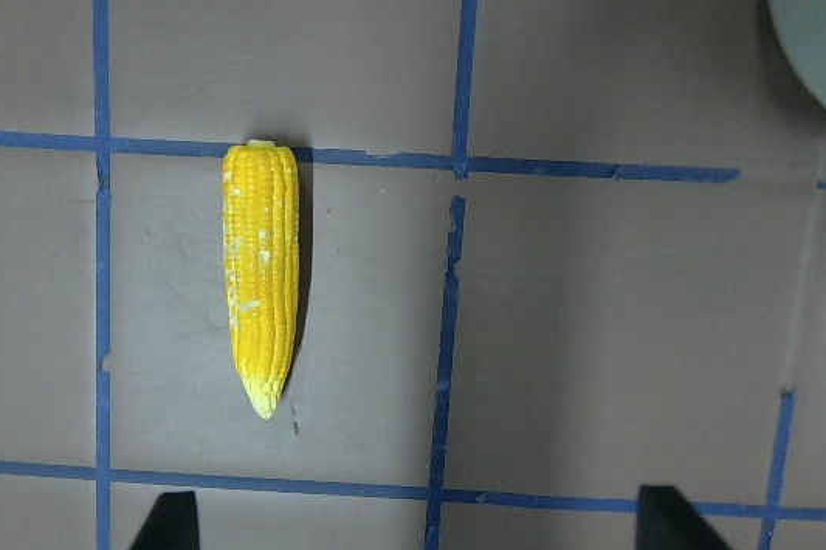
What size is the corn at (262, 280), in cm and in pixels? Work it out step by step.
Real size ≈ 19.1 cm
Endpoints: (259, 141), (265, 418)
Size in the image = √((265 - 259)² + (418 - 141)²) = 277 px
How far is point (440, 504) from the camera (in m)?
0.518
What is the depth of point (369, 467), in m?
0.514
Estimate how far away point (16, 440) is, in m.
0.517
